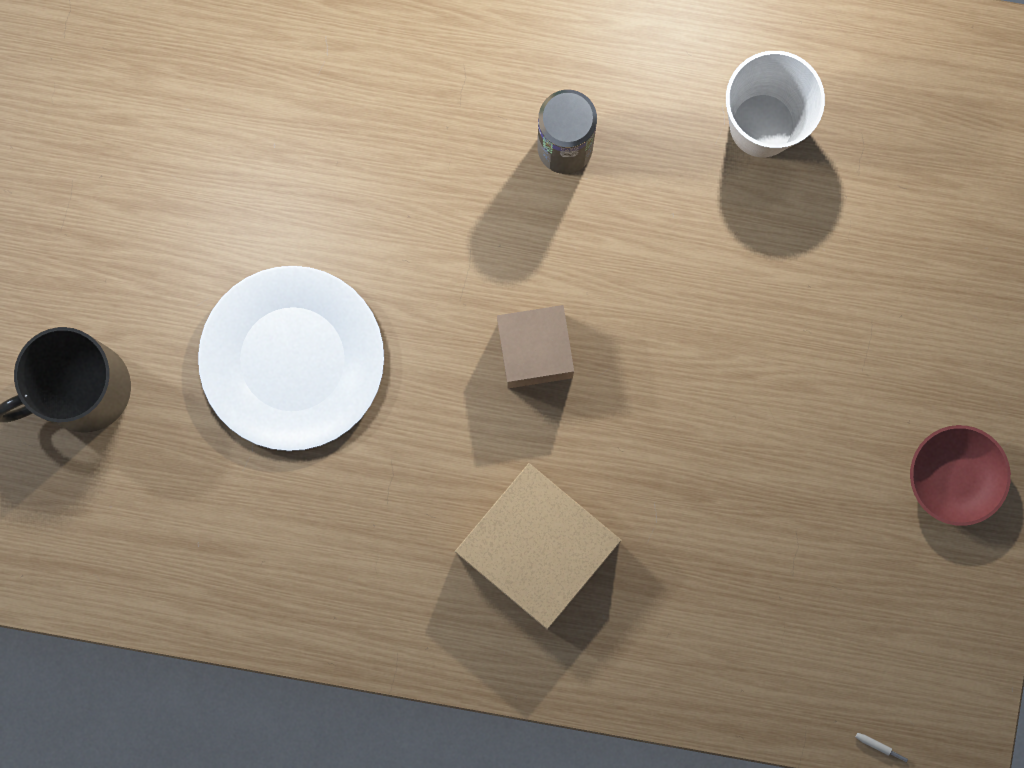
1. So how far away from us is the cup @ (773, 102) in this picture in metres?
2.19m
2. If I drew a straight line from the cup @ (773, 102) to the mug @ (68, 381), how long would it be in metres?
0.72m
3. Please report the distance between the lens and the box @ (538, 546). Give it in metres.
2.10m
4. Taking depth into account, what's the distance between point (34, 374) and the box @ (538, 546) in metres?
0.49m
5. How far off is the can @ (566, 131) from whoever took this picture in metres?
2.05m
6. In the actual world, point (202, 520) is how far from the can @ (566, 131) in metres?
0.50m
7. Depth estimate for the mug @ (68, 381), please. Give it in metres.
2.16m
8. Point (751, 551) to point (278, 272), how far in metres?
0.52m
